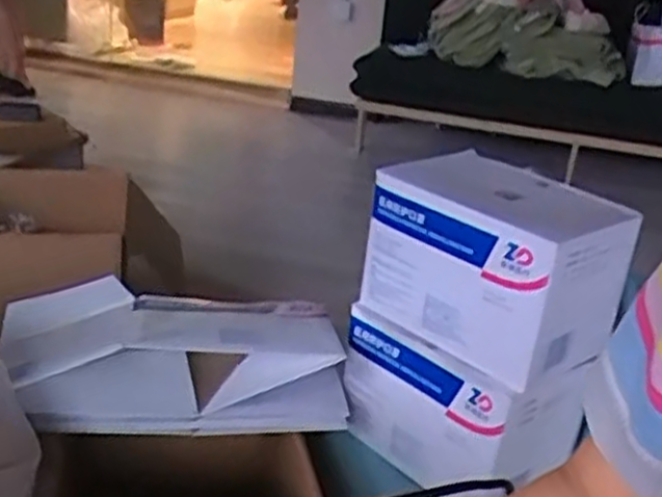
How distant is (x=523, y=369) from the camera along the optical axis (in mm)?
919

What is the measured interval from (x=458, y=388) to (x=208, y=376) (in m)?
0.310

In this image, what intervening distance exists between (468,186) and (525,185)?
8.3cm

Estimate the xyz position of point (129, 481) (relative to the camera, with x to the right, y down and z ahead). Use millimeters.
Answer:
(-255, 296, 1052)

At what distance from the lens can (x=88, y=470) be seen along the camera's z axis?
40.36 inches

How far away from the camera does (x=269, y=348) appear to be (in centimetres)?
104.9

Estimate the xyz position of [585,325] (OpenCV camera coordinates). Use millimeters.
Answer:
(306, 93, 975)

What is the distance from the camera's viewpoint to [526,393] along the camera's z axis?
0.937 metres

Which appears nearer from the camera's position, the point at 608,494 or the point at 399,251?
the point at 608,494

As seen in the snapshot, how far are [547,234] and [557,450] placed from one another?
30.6 cm

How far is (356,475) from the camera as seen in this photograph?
3.540ft

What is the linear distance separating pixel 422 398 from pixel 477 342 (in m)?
0.117

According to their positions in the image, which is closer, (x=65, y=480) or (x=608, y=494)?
(x=608, y=494)

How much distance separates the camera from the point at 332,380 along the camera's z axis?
3.432 ft

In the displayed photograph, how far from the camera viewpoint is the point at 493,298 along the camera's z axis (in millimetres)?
925

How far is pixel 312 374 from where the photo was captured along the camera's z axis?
1.034 m

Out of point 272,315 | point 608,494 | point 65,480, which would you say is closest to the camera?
point 608,494

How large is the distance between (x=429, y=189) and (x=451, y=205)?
0.034m

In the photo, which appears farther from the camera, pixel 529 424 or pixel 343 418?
pixel 343 418

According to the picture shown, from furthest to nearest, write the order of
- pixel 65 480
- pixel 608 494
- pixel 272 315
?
1. pixel 272 315
2. pixel 65 480
3. pixel 608 494

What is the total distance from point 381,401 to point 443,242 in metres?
0.243

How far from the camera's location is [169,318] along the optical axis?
1072mm

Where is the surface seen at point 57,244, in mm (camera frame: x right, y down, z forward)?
(-633, -9, 1926)
